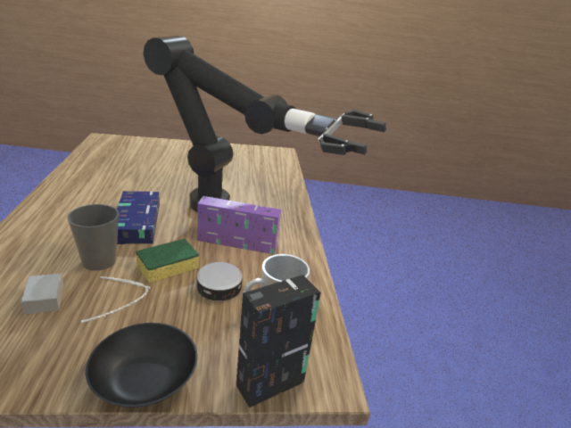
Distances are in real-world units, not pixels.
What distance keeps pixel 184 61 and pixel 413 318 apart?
5.907 feet

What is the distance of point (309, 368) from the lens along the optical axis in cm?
66.8

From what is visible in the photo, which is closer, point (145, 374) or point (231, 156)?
point (145, 374)

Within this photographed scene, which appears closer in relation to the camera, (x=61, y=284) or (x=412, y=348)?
(x=61, y=284)

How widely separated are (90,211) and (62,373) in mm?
329

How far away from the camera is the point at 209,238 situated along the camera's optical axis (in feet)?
3.100

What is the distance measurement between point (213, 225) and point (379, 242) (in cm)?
211.6

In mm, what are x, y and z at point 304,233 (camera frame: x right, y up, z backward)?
(47, -47, -1034)

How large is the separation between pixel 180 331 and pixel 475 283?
2.330 meters

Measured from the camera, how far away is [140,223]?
922 millimetres

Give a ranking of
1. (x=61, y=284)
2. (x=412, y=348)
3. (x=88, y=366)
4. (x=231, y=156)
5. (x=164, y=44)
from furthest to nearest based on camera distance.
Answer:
(x=412, y=348), (x=231, y=156), (x=164, y=44), (x=61, y=284), (x=88, y=366)

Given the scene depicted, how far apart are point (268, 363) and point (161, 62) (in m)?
0.699

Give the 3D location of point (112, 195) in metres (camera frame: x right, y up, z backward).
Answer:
(-0.448, 0.048, -1.096)

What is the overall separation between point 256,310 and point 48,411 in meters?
0.316

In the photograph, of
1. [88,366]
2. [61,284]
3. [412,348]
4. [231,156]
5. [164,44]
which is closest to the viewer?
[88,366]

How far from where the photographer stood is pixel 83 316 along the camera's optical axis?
713 millimetres

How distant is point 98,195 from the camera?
1.088 m

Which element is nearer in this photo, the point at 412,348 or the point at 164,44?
the point at 164,44

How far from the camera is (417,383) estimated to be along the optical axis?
1.847 meters

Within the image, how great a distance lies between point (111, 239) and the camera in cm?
80.4

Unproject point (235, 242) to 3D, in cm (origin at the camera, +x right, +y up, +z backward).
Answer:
(-11.0, -6.2, -93.8)

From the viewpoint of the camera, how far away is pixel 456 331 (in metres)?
2.173

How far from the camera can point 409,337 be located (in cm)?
209.6
